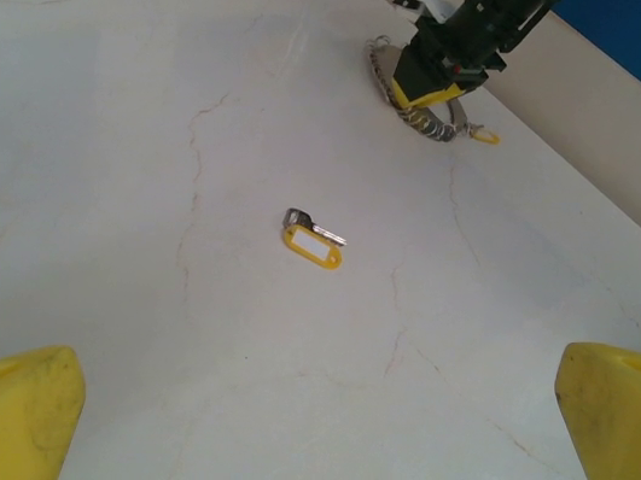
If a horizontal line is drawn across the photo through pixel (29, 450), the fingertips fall above it.
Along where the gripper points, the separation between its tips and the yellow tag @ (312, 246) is 23.8 cm.
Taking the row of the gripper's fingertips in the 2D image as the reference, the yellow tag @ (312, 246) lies above it.
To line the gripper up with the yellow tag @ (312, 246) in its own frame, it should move 0.3 cm to the left and 12.1 cm down.
